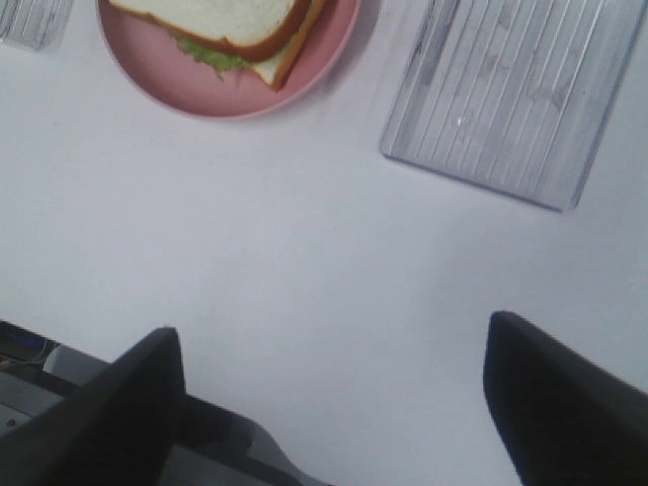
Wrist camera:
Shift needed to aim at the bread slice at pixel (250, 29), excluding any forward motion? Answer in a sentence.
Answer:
Shift 4.4cm left and 7.3cm up.
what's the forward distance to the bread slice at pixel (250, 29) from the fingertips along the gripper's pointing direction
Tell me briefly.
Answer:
The bread slice at pixel (250, 29): 26.2cm.
